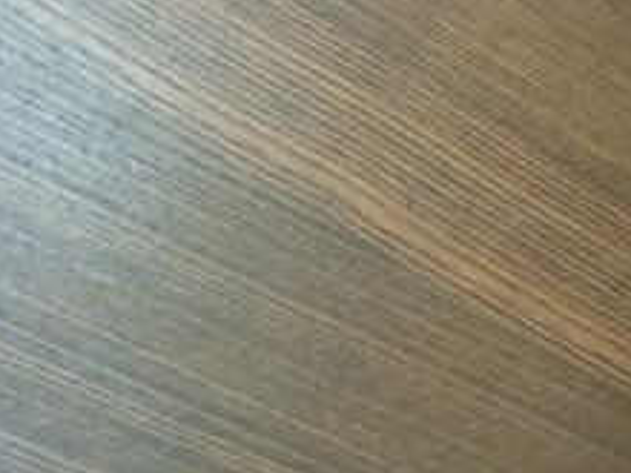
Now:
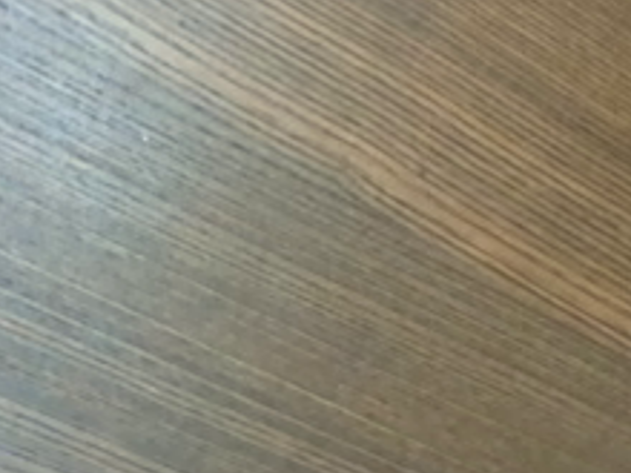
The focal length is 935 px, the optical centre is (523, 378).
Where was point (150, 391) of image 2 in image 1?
[139, 419]
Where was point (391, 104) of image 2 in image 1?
[378, 137]
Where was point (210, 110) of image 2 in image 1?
[200, 142]
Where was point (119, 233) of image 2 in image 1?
[109, 263]
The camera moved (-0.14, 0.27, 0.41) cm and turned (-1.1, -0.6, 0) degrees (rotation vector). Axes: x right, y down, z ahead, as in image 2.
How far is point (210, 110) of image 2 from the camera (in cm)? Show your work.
Match in image 1: (200, 142)
Lens distortion: small
With the camera's turn undone = (200, 142) rotated by (1.1, 0.6, 0) degrees = (209, 124)
Disparity in y = 124 - 110 = 14 px
Pixels from centre = 124 - 378 = -254 px
Depth = (focal length * move down - pixels from centre * move ahead) / disparity = (935 * 0.27 - (-254) * 0.41) / 14 = (252.45 - (-104.14)) / 14 = 356.59 / 14 = 25.5 cm
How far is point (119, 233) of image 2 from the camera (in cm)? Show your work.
Match in image 1: (109, 263)
Lens distortion: small
With the camera's turn undone = (109, 263) rotated by (1.1, 0.6, 0) degrees = (120, 245)
Disparity in y = 245 - 233 = 12 px
Pixels from centre = 245 - 378 = -133 px
Depth = (focal length * move down - pixels from centre * move ahead) / disparity = (935 * 0.27 - (-133) * 0.41) / 12 = (252.45 - (-54.53)) / 12 = 306.98 / 12 = 25.6 cm
